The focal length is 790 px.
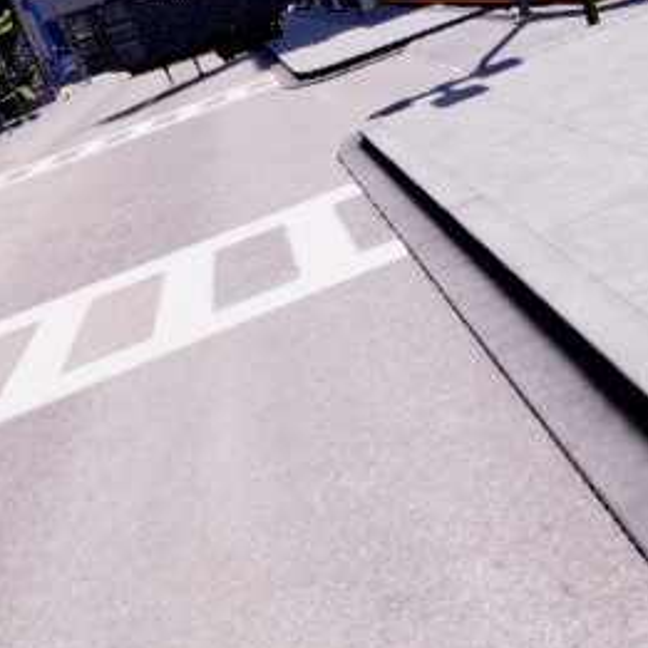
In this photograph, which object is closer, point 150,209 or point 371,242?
point 371,242

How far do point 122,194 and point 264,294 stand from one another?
7.62m

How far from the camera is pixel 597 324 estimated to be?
4243 millimetres

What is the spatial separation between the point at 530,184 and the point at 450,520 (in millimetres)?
3496

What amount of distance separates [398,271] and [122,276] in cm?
406

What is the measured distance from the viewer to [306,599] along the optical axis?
383 cm

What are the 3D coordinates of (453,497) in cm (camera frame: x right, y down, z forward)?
(63, 79, 401)

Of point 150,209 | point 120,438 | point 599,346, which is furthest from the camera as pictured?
point 150,209

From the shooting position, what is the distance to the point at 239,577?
4.14 meters

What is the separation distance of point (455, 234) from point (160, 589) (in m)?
3.63

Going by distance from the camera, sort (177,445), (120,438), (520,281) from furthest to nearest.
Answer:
1. (120,438)
2. (177,445)
3. (520,281)

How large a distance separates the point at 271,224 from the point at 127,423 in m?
3.68

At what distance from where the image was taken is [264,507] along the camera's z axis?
4539mm

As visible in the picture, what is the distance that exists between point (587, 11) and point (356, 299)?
874 cm

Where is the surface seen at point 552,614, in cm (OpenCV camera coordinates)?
(88, 106, 323)

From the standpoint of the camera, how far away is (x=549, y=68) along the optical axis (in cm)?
1001

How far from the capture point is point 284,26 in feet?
130

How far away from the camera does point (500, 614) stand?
333 cm

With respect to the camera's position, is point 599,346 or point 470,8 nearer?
point 599,346

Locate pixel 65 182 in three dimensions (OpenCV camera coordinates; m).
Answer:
(-5.63, -3.22, 17.70)

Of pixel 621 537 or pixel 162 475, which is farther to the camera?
pixel 162 475

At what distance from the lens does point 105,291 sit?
30.0 feet

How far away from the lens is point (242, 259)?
841cm
